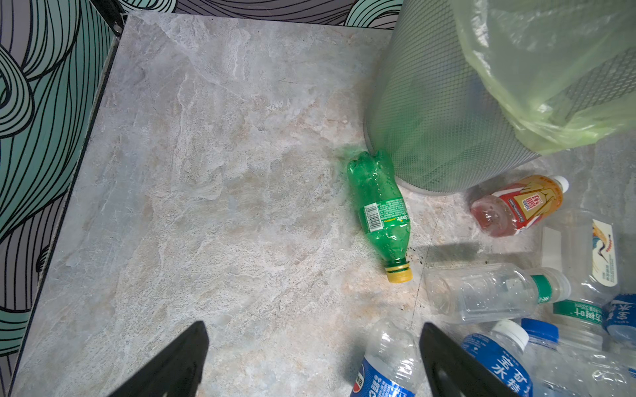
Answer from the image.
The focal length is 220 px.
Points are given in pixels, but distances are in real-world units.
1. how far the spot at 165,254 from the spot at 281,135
The segment joining the spot at 165,254 and the spot at 281,135 has a length of 8.9 inches.
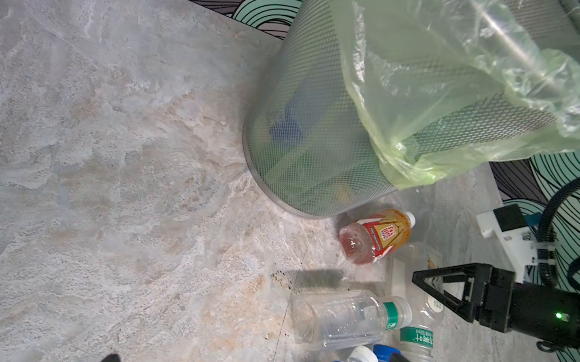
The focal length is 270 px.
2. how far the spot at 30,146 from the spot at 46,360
The segment joining the spot at 30,146 and the spot at 46,360 has a length of 7.9 inches.
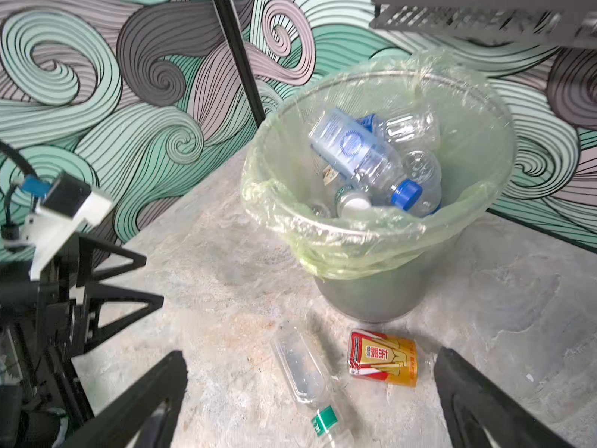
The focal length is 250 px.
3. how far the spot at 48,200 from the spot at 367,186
The segment joining the spot at 48,200 and the spot at 367,186 has a length of 12.4 inches.
